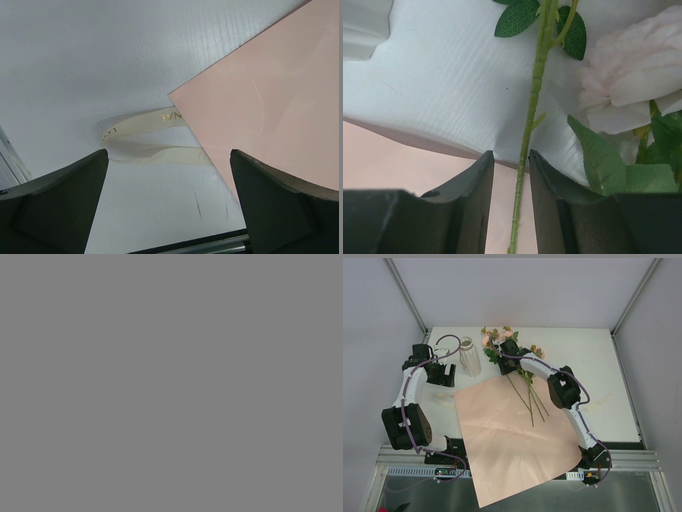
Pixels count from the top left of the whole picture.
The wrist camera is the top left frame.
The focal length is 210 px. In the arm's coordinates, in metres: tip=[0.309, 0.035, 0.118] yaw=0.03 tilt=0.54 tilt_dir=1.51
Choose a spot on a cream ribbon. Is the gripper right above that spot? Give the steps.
Cream ribbon: at (143, 119)
Where the gripper would land: (164, 114)
Gap right in the image ≈ -0.025 m
Gap up in the image ≈ -0.006 m
Image right, in the arm's axes = (cos(yaw), sin(yaw)) = (cos(0.03), sin(0.03)) = (1.000, 0.030)
Image up, in the arm's axes = (-sin(yaw), cos(yaw)) = (-0.030, 1.000)
Move = gap right · image right + gap up · image up = -0.025 · (1.000, 0.030) + (-0.006) · (-0.030, 1.000) = (-0.025, -0.007) m
Target = tip + move = (0.309, 0.035) + (-0.025, -0.007) = (0.284, 0.028) m
Length of the move = √((-0.025)² + (-0.007)²) = 0.026 m
Lined up (within 0.02 m)? 0.026 ≥ 0.02, so no
